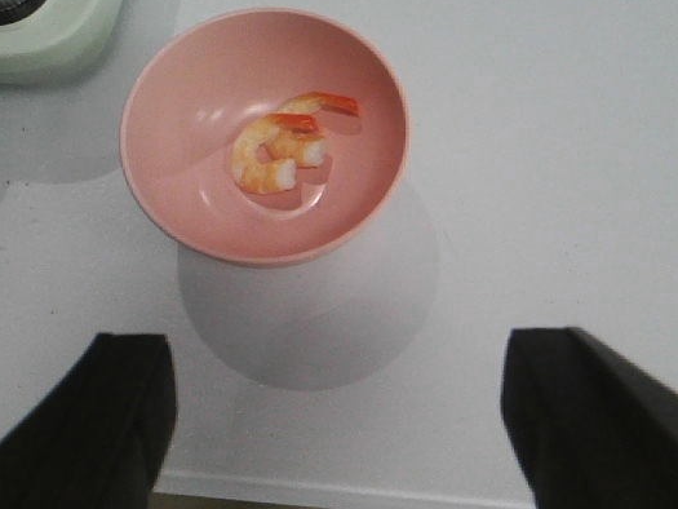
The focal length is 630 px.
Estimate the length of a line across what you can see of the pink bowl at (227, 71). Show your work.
Actual span ≈ 13.2 cm
Edge pixels: (120, 137), (407, 137)
Apparent span = 407 − 120 = 287 px
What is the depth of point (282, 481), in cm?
29.0
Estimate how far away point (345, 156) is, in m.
0.335
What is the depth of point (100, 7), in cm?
32.7
